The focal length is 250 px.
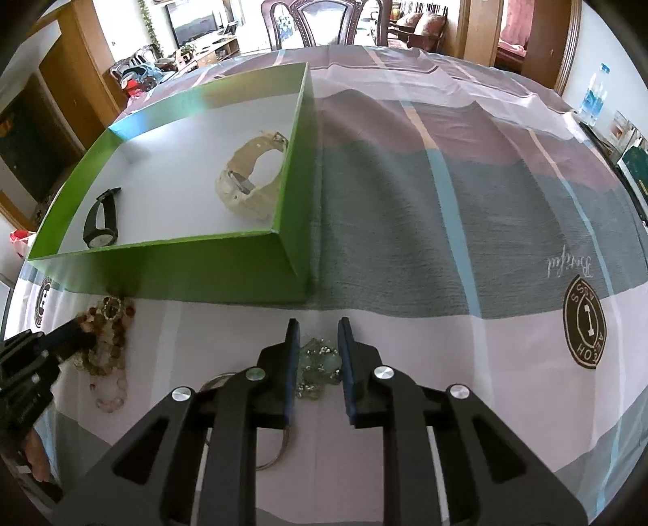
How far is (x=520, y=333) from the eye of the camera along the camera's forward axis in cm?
12.1

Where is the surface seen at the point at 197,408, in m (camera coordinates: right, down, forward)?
(-0.040, 0.047, 0.064)

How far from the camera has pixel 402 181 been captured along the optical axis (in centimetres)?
18.5

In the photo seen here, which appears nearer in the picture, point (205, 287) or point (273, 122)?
point (205, 287)

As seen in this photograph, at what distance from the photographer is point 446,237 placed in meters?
0.160

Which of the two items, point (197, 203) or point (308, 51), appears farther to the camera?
point (308, 51)

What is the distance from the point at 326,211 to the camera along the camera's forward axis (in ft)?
0.587

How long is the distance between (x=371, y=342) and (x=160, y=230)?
19.5cm

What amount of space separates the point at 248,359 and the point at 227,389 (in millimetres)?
70

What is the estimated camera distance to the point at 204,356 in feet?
0.453

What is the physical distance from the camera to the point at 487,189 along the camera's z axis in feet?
0.586

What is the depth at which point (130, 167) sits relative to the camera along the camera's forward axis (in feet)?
0.848

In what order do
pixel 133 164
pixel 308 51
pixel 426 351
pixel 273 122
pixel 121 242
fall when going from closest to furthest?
1. pixel 426 351
2. pixel 121 242
3. pixel 273 122
4. pixel 133 164
5. pixel 308 51

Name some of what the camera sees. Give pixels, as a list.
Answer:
- cream watch (248, 186)

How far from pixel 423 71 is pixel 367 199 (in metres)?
0.369

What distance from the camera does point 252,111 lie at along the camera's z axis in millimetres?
225

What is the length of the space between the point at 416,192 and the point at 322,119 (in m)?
0.139

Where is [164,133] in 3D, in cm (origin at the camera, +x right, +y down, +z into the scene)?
(-19.3, -16.1, 23.5)
